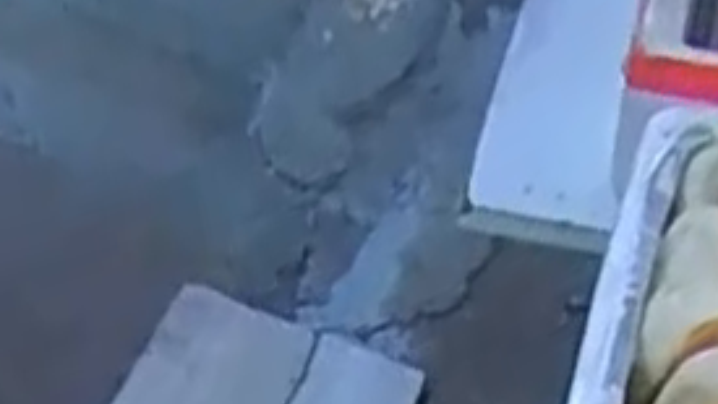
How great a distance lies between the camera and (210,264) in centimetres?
188.6

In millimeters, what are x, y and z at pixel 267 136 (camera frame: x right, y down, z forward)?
(-113, -81, 2001)

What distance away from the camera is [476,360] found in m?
1.774

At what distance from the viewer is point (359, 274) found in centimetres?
193.4

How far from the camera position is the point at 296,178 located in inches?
79.33

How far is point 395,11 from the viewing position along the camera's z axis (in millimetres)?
2273

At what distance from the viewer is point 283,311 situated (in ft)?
6.129

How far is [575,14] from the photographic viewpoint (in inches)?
47.08

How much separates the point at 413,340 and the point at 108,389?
349 millimetres

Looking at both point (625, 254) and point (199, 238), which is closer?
point (625, 254)

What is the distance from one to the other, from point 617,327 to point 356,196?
1263mm

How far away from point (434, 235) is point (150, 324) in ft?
1.263

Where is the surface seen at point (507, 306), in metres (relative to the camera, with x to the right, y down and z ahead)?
(0.164, 0.115, 1.801)

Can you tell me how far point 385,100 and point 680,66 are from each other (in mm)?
1219

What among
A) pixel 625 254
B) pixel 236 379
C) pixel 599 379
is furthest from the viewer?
pixel 236 379

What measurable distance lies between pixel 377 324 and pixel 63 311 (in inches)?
14.57

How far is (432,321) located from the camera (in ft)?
6.123

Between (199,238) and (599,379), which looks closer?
(599,379)

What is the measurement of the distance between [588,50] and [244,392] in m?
0.733

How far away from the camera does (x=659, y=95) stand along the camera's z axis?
0.921 m

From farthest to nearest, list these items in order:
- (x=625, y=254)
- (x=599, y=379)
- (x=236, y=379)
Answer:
1. (x=236, y=379)
2. (x=625, y=254)
3. (x=599, y=379)

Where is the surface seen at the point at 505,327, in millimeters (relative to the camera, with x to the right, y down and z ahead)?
(159, 136, 1777)
